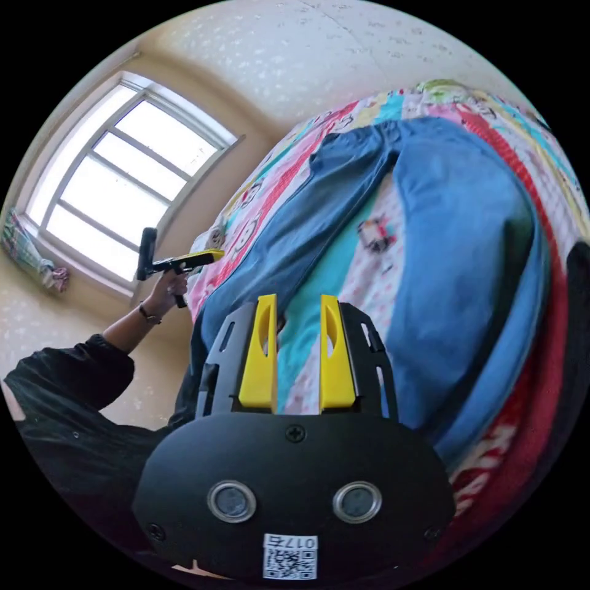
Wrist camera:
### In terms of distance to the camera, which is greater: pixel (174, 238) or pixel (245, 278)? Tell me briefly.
Pixel (174, 238) is farther.

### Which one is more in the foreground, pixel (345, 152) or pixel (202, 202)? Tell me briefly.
Closer: pixel (345, 152)

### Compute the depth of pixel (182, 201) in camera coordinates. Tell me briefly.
About 1.28 metres from the camera.

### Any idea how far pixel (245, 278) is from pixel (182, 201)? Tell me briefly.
Estimated: 1.56 metres.

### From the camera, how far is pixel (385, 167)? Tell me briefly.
Close to 0.28 metres.

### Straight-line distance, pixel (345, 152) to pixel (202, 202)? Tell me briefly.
Roughly 1.55 metres.

